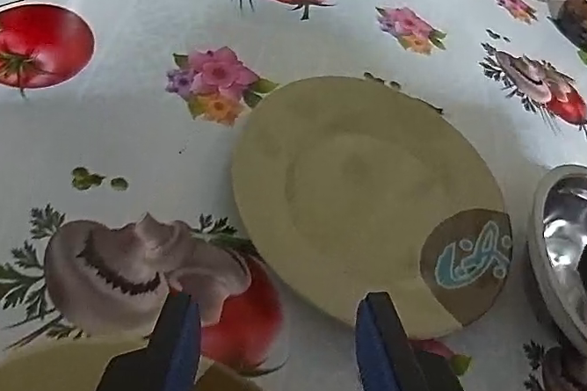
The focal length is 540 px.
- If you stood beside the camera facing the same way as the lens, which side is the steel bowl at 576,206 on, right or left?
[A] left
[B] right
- [B] right
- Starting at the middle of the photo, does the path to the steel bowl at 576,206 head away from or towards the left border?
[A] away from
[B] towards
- [A] away from
